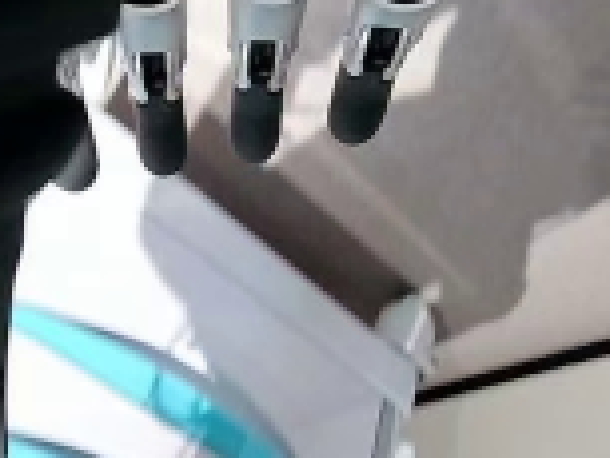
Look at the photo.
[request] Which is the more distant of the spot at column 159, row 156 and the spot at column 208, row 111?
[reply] I'd go with the spot at column 208, row 111.
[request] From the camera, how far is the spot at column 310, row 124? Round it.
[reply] It's about 86 cm away.
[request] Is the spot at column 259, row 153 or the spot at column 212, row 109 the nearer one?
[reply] The spot at column 259, row 153 is nearer.
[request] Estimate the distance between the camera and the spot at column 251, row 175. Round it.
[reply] Somewhere near 92 cm.
